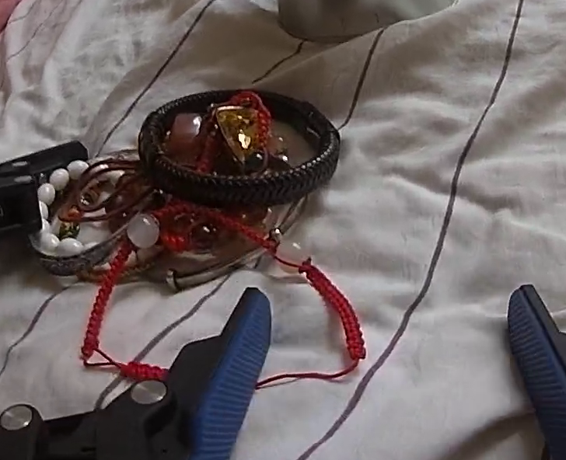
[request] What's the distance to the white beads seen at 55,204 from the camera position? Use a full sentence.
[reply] Looking through the camera, the white beads seen at 55,204 is about 18.1 centimetres away.
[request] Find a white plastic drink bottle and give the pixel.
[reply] I'd need a view that shows the white plastic drink bottle, and this one doesn't.
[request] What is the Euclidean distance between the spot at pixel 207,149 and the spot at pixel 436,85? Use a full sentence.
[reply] The distance from the spot at pixel 207,149 to the spot at pixel 436,85 is 9.1 centimetres.
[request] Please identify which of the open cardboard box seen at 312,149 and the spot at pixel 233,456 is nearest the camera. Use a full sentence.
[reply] I can't see the open cardboard box here.
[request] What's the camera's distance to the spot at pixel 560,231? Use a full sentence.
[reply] The range from the camera to the spot at pixel 560,231 is 12.3 centimetres.
